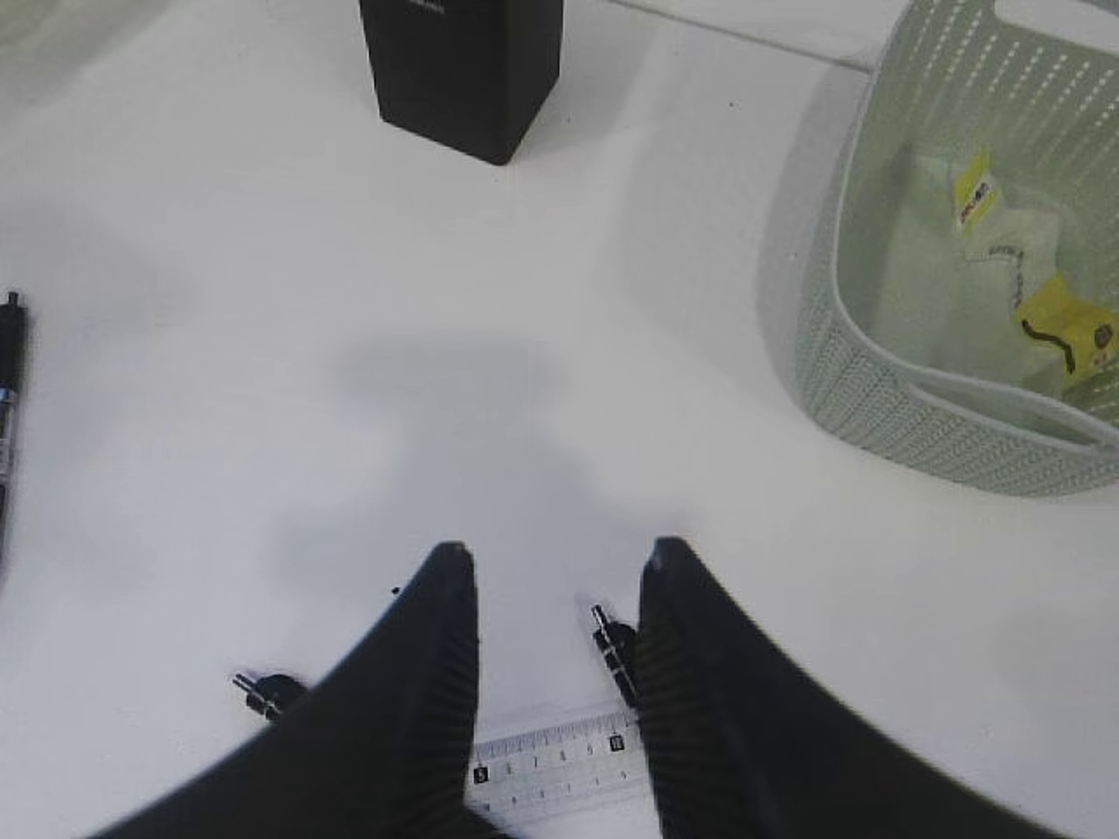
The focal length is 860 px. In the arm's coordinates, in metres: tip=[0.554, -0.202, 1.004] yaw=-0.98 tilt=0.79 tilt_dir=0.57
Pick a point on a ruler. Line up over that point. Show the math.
Ruler: at (584, 764)
Where the gripper would land: (532, 661)
Gap right in the image ≈ 0.019 m
Gap up in the image ≈ -0.036 m
Image right, in the arm's axes = (cos(yaw), sin(yaw)) = (cos(-0.98), sin(-0.98)) = (0.557, -0.830)
Image up, in the arm's axes = (-sin(yaw), cos(yaw)) = (0.830, 0.557)
Move = gap right × image right + gap up × image up = 0.019 × (0.557, -0.830) + (-0.036) × (0.830, 0.557) = (-0.019, -0.036) m
Target = tip + move = (0.554, -0.202) + (-0.019, -0.036) = (0.535, -0.238) m
Length of the move = √((-0.019)² + (-0.036)²) = 0.041 m
Already lined up (within 0.02 m)? 0.041 ≥ 0.02, so no
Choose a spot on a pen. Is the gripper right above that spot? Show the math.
Pen: at (616, 638)
Where the gripper would land: (532, 661)
Gap right in the image ≈ 0.033 m
Gap up in the image ≈ 0.008 m
Image right, in the arm's axes = (cos(yaw), sin(yaw)) = (cos(-0.98), sin(-0.98)) = (0.557, -0.830)
Image up, in the arm's axes = (-sin(yaw), cos(yaw)) = (0.830, 0.557)
Move = gap right × image right + gap up × image up = 0.033 × (0.557, -0.830) + 0.008 × (0.830, 0.557) = (0.025, -0.023) m
Target = tip + move = (0.554, -0.202) + (0.025, -0.023) = (0.579, -0.225) m
Length of the move = √(0.025² + (-0.023)²) = 0.034 m
Lined up (within 0.02 m)? 0.034 ≥ 0.02, so no
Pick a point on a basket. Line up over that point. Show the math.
Basket: at (966, 79)
Where the gripper would land: (532, 661)
Gap right in the image ≈ 0.212 m
Gap up in the image ≈ 0.270 m
Image right, in the arm's axes = (cos(yaw), sin(yaw)) = (cos(-0.98), sin(-0.98)) = (0.557, -0.830)
Image up, in the arm's axes = (-sin(yaw), cos(yaw)) = (0.830, 0.557)
Move = gap right × image right + gap up × image up = 0.212 × (0.557, -0.830) + 0.270 × (0.830, 0.557) = (0.342, -0.026) m
Target = tip + move = (0.554, -0.202) + (0.342, -0.026) = (0.896, -0.228) m
Length of the move = √(0.342² + (-0.026)²) = 0.343 m
Already lined up (within 0.02 m)? 0.343 ≥ 0.02, so no
